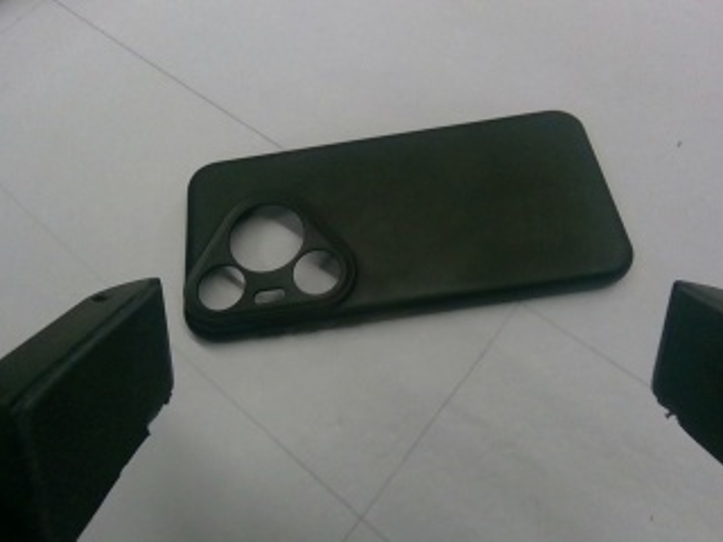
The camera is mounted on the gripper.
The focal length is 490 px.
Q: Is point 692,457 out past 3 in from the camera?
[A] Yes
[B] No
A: [A] Yes
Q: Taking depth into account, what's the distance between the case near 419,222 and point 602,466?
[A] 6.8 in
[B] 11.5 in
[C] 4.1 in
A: [C] 4.1 in
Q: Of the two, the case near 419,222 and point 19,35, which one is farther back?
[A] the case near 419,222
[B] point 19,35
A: [B] point 19,35
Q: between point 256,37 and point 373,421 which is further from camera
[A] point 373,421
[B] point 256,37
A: [B] point 256,37
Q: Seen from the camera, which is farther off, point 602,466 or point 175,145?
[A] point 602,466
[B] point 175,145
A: [B] point 175,145
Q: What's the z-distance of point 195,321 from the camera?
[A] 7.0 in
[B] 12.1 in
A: [A] 7.0 in
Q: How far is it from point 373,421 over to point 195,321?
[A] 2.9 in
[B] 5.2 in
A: [A] 2.9 in
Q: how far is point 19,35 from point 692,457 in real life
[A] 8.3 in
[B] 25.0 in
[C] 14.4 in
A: [C] 14.4 in
